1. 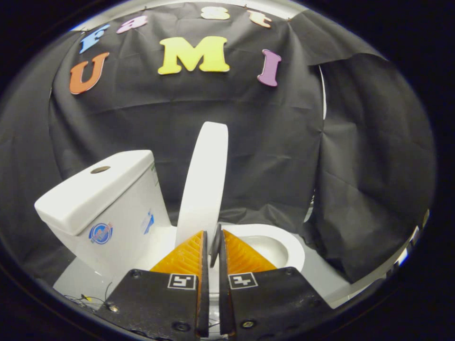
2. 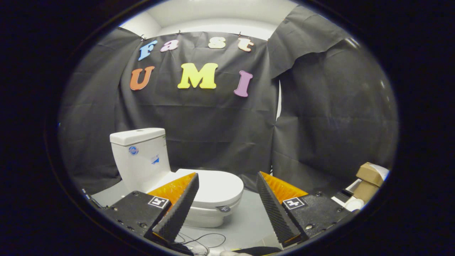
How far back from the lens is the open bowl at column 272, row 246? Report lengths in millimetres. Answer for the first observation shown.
516 millimeters.
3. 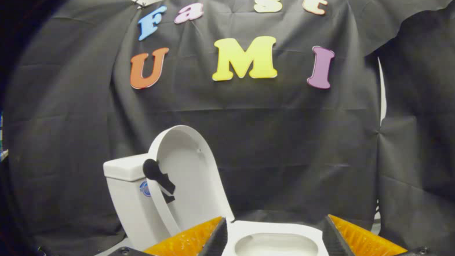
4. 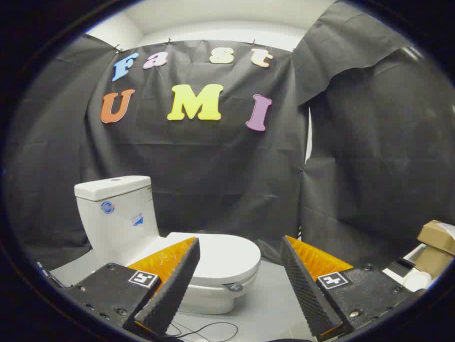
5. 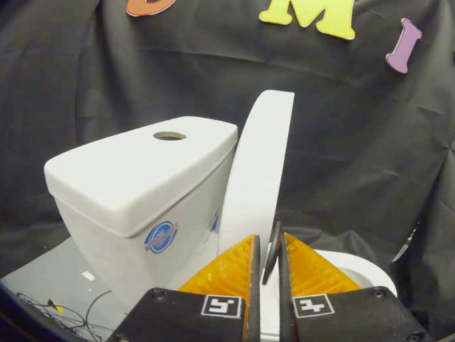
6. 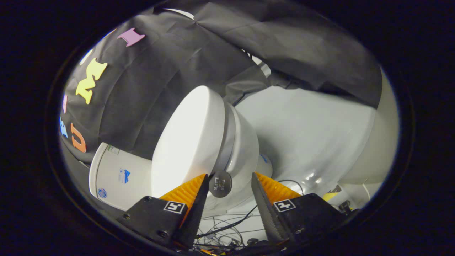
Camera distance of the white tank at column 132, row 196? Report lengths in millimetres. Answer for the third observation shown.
383 millimeters, roughly.
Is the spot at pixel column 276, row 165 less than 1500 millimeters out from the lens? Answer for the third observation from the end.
yes
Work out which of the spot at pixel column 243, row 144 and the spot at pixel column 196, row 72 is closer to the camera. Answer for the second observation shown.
That would be the spot at pixel column 196, row 72.
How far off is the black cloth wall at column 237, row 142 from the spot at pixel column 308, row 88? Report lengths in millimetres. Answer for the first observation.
~676 millimeters
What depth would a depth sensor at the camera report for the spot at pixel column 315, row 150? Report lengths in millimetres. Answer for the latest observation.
Somewhere near 322 millimeters.
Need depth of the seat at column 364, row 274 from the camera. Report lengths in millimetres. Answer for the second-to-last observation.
Looks like 435 millimeters.
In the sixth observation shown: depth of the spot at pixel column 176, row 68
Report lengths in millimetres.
701 millimeters.
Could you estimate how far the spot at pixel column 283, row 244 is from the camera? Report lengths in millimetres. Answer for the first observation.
The camera is 473 millimeters from the spot at pixel column 283, row 244.
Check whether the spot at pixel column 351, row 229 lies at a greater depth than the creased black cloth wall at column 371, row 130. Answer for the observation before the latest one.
yes
